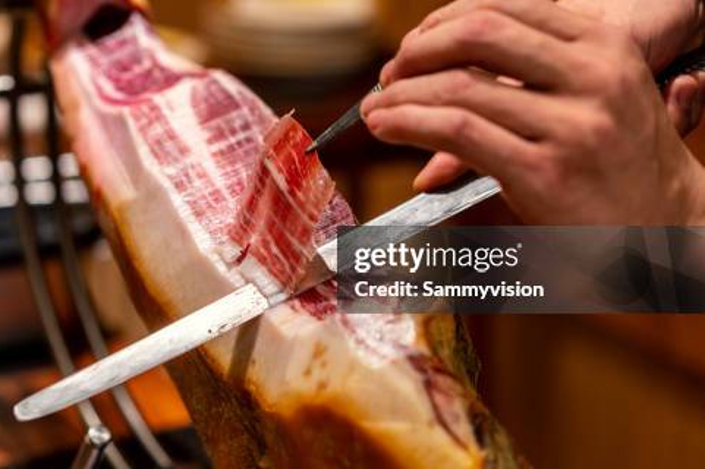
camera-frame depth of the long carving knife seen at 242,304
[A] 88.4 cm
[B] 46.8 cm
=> [A]
